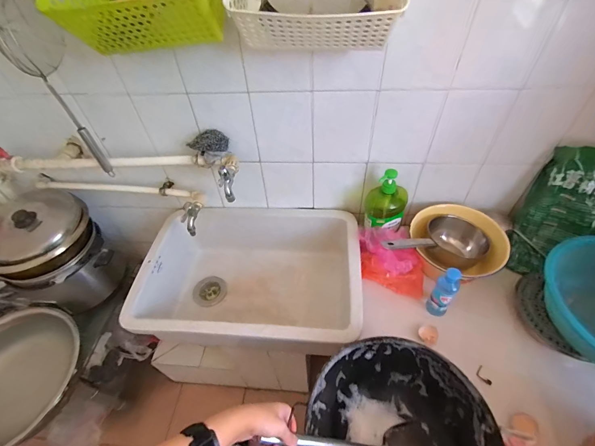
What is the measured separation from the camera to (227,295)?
98.0cm

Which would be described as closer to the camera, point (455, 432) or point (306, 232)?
point (455, 432)

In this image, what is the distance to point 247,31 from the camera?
48.7 cm

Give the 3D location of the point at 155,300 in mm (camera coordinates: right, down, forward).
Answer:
(-407, 221, 855)

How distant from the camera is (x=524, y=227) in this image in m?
0.80

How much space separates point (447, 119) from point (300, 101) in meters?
0.41

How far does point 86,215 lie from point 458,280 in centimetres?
101.9

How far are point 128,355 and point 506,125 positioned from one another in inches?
55.39

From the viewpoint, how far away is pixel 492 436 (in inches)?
20.06

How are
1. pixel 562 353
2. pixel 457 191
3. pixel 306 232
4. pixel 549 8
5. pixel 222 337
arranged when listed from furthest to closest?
1. pixel 222 337
2. pixel 306 232
3. pixel 457 191
4. pixel 562 353
5. pixel 549 8

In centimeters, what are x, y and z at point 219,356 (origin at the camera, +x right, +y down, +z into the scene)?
(-30.5, 52.5, 117.2)

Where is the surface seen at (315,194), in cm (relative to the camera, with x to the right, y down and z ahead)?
(5.4, -8.5, 90.1)

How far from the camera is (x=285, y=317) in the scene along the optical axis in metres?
0.99

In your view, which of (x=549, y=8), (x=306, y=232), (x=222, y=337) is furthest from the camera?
(x=222, y=337)

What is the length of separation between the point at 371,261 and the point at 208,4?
2.180 feet

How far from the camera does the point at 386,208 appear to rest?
2.694 ft

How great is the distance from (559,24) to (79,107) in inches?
40.32

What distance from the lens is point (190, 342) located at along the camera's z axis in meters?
1.18

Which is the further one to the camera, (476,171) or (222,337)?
(222,337)

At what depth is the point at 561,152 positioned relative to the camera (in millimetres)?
702

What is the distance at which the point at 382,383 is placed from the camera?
0.65 m

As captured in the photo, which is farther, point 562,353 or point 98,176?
point 98,176

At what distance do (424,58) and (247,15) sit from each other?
0.37 m
